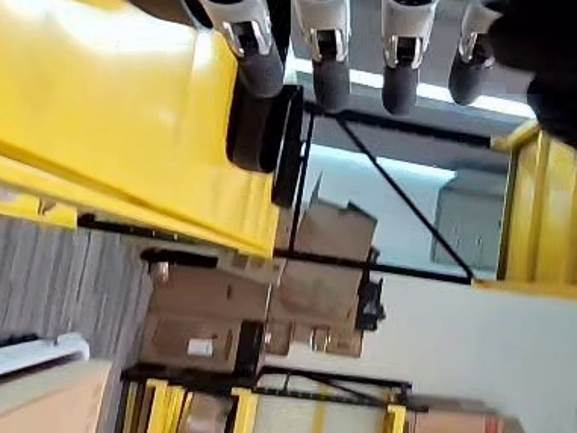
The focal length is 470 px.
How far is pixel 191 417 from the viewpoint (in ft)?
6.492

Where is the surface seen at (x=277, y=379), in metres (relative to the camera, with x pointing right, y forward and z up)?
(-0.048, 2.261, -0.784)

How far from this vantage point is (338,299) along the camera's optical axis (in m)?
1.985

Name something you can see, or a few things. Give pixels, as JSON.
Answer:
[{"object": "stacked brown cardboard boxes", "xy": [330, 306]}]

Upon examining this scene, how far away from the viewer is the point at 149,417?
202.8 cm

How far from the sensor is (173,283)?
211.5 cm

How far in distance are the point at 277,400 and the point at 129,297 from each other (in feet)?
2.980

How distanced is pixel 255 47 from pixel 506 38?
0.360ft

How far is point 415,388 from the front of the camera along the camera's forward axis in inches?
92.68

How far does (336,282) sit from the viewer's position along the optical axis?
5.958 feet

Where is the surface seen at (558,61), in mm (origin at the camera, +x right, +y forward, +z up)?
(49, 81, 29)

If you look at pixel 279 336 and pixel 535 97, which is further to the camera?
pixel 279 336

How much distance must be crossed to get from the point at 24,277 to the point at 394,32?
1322 mm

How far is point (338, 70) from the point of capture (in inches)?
7.80

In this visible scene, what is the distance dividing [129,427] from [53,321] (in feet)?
2.742

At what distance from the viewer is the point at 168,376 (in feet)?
6.581
